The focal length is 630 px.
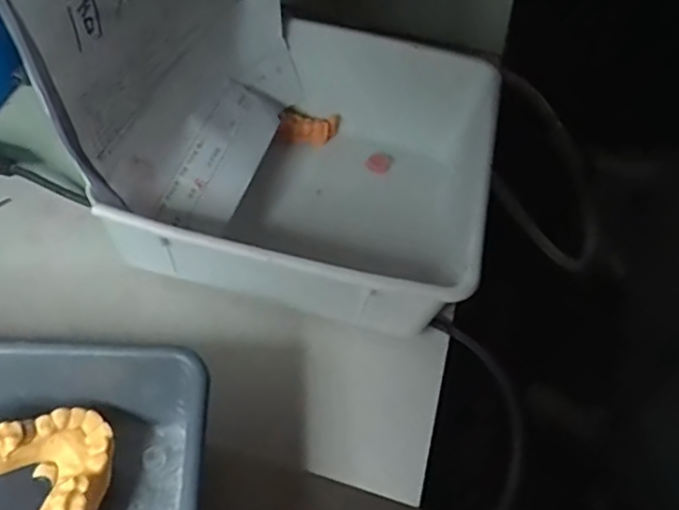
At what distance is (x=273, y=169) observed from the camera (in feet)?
1.19

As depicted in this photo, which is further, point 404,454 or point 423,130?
point 423,130

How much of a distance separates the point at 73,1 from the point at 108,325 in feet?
0.53

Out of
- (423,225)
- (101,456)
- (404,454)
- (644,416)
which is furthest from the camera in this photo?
(644,416)

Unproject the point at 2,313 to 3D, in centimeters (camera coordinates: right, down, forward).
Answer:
(-17.3, 3.0, 30.9)

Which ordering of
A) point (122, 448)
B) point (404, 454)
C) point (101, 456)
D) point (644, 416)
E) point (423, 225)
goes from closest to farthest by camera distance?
point (101, 456) < point (122, 448) < point (404, 454) < point (423, 225) < point (644, 416)

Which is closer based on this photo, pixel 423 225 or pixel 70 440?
pixel 70 440

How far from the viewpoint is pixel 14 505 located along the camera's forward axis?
0.756ft

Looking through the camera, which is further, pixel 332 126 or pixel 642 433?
pixel 642 433

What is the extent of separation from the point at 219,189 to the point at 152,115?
5.0cm

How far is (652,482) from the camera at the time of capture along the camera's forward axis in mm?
615

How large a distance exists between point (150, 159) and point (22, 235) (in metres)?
0.10

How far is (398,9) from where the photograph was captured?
52.1 cm

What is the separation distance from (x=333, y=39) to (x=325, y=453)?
225mm

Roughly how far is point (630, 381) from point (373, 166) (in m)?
0.36

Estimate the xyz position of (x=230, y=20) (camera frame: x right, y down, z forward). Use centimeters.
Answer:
(-5.7, -12.4, 32.9)

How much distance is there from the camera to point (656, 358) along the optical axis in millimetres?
553

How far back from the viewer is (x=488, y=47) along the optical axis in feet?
1.55

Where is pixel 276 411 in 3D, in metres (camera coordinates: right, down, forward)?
(-0.031, 0.076, 0.304)

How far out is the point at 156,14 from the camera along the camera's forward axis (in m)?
0.27

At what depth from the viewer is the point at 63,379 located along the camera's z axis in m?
0.25

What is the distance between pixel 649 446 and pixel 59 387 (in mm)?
545

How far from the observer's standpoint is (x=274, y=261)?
0.27m
